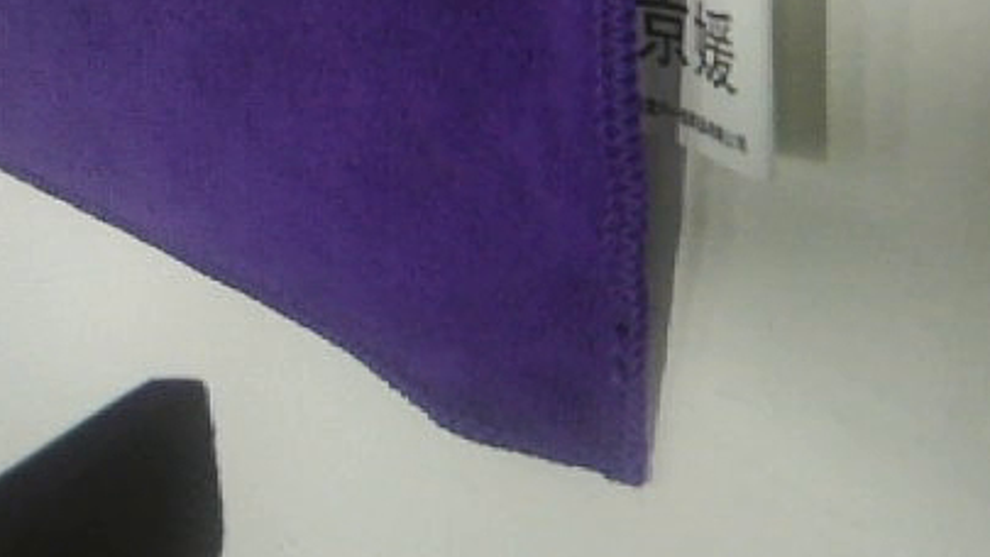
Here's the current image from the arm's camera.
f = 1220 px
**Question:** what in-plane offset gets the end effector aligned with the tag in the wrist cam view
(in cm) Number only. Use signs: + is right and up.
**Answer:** [0.4, 3.5]

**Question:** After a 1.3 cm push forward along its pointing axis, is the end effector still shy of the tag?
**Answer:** yep

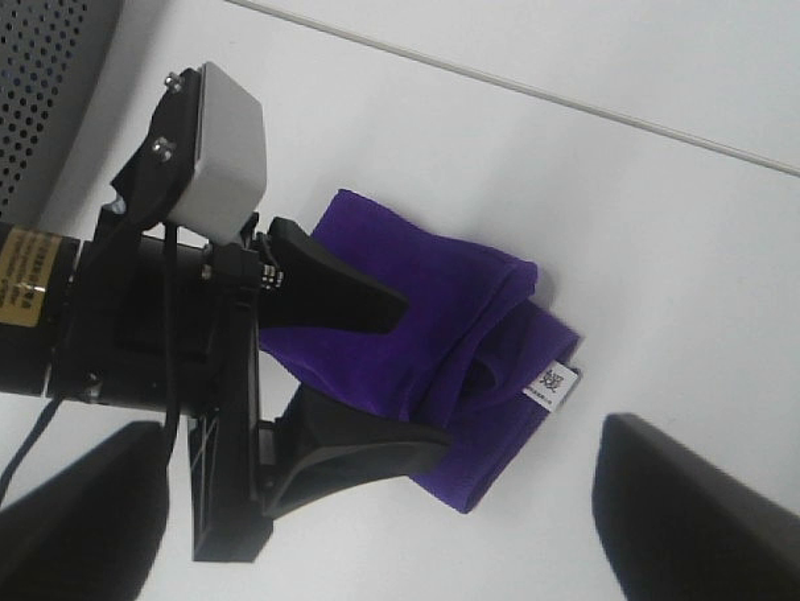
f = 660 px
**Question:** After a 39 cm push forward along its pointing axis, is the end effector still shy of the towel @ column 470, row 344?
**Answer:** nope

